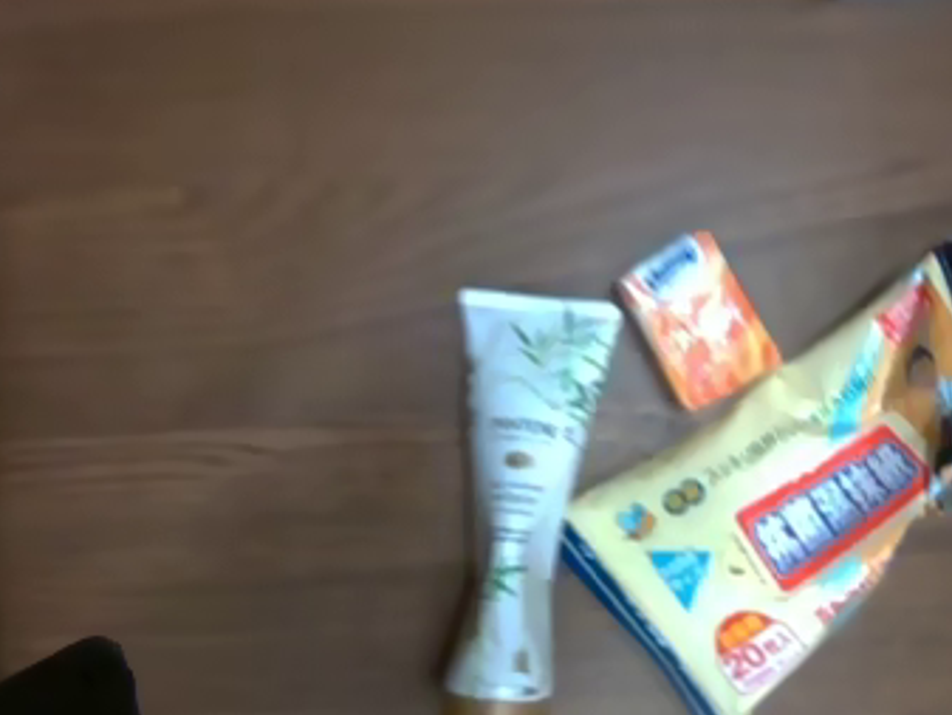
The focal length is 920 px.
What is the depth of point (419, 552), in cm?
44.8
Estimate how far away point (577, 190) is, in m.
0.47
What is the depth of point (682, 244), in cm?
44.4
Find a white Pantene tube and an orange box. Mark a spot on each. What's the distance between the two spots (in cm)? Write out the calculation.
White Pantene tube: at (535, 337), depth ≈ 44.2 cm
Orange box: at (687, 303), depth ≈ 43.9 cm
Offset across the image ≈ 7.5 cm
Depth offset = 44.2 − 43.9 = 0.3 cm
Straight-line distance = √(offset across the image² + depth offset²) = √(7.5² + 0.3²) = 7.5 cm
